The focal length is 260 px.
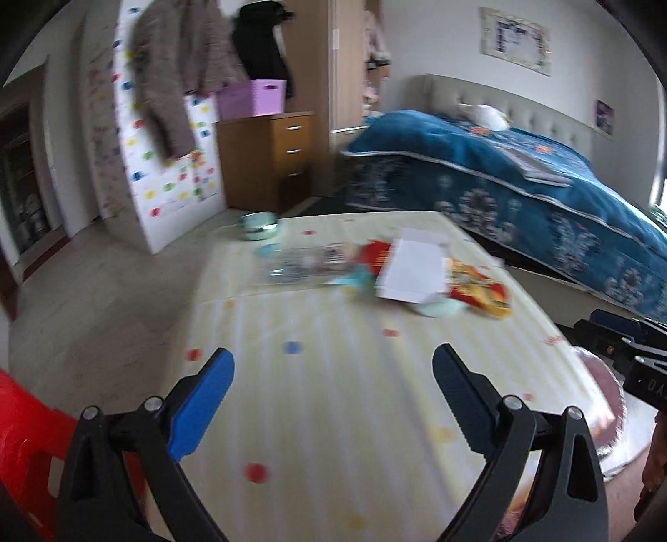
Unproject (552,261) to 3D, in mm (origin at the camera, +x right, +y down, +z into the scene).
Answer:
(579, -55, 492)

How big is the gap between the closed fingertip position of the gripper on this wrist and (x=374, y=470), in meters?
0.099

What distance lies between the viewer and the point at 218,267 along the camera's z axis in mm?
329

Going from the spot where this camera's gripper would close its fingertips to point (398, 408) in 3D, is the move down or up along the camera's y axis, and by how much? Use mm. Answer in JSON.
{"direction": "down", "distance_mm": 64}

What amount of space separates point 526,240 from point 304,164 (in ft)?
4.326

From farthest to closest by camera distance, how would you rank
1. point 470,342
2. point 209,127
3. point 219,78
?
point 209,127, point 219,78, point 470,342

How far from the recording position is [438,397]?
18.4cm

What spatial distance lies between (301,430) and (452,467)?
11.6 cm

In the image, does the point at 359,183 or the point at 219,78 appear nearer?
the point at 359,183

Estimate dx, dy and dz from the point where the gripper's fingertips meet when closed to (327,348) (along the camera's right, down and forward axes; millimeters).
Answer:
(-5, 25, 96)

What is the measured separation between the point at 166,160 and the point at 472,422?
1.489 m

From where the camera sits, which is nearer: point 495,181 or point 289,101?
point 495,181

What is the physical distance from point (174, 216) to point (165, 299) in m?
0.569

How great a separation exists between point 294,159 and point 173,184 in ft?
2.321

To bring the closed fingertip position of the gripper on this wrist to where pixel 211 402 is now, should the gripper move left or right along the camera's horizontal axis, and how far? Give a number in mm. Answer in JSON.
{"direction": "left", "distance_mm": 47}

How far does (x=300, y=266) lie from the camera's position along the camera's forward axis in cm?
32.7

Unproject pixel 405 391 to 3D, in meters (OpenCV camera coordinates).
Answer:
(0.059, 0.089, 0.191)

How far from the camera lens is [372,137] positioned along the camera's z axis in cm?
51.0

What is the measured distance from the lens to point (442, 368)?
99 mm

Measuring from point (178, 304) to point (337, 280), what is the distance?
85.5 centimetres

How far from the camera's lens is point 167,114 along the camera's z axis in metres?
0.785

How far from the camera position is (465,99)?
64.44 inches

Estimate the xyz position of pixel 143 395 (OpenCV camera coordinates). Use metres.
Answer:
(-0.571, 0.341, 0.564)

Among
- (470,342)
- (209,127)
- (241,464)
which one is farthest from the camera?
(209,127)

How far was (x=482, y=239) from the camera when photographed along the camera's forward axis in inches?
22.90

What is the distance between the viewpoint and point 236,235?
399 millimetres

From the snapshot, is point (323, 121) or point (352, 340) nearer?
point (352, 340)
